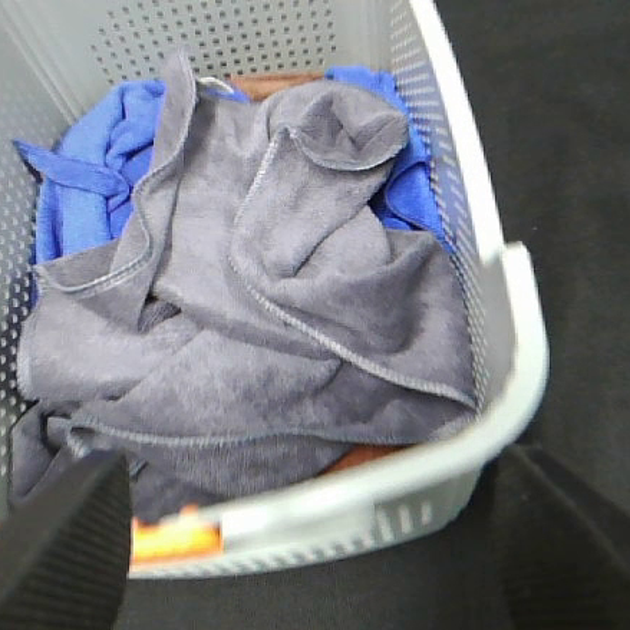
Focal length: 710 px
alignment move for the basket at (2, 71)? The planar move that aligns the end effector with the basket is 18.1 centimetres to the left and 5.6 centimetres up.
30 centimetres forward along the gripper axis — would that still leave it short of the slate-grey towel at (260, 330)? No
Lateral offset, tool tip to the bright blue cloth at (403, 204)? Measured sideways from the fingers, the position of the bright blue cloth at (403, 204) is 6.1 centimetres to the right.
